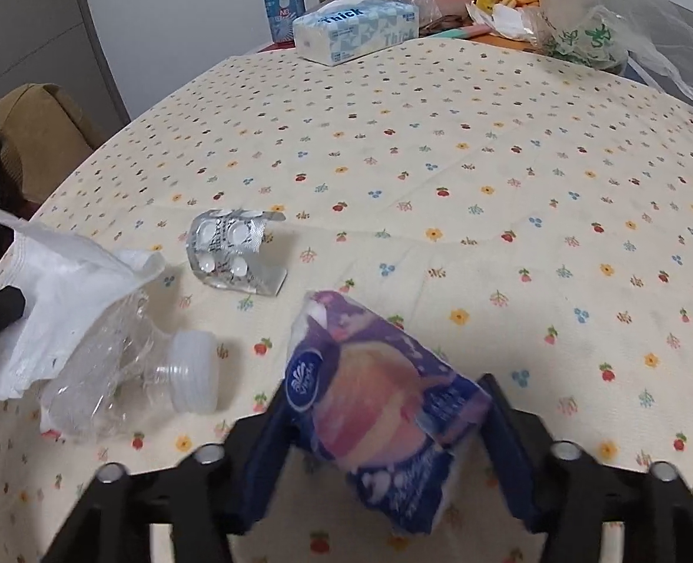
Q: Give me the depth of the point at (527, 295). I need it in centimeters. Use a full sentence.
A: In camera coordinates, the point at (527, 295) has a depth of 14.0 centimeters.
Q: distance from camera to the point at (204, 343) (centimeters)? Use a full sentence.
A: Measured from the camera, the point at (204, 343) is 12.8 centimeters away.
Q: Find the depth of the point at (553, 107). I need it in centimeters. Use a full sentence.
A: The camera's distance to the point at (553, 107) comes out to 25.0 centimeters.
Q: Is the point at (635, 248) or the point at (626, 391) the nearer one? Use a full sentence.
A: Of the point at (626, 391) and the point at (635, 248), the one nearer the lens is the point at (626, 391).
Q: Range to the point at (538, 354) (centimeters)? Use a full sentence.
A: The camera sees the point at (538, 354) at a depth of 12.3 centimeters.
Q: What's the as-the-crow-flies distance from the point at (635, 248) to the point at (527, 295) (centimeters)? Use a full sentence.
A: The actual distance between the point at (635, 248) and the point at (527, 295) is close to 7.8 centimeters.
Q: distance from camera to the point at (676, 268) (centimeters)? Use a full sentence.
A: Along the camera's viewing axis, the point at (676, 268) is 13.3 centimeters out.
